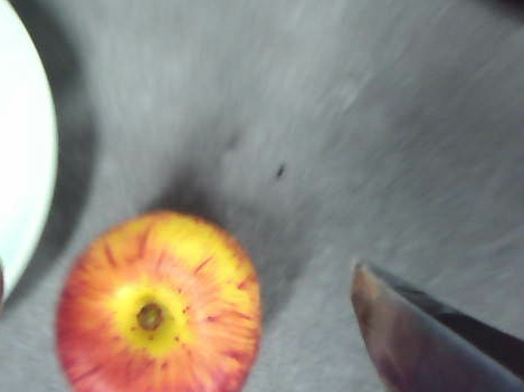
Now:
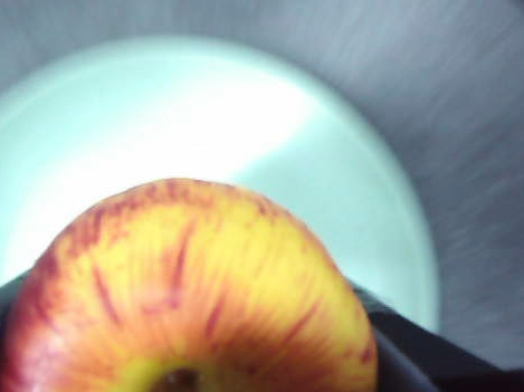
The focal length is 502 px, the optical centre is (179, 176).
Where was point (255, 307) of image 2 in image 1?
moved
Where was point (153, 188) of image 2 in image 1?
moved
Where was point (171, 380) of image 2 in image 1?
moved
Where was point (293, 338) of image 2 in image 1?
moved
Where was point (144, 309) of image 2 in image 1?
moved
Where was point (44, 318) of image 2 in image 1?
moved
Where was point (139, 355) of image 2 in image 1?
moved
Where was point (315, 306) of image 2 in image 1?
moved
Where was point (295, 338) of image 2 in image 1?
moved
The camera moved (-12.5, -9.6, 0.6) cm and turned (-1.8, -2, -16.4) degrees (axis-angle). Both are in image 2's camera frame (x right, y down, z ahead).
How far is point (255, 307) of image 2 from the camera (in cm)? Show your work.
Match in image 1: it moved, so can't triangulate
Depth ≈ 7.8 cm
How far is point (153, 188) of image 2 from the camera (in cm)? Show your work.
Match in image 1: it moved, so can't triangulate
Depth ≈ 8.9 cm
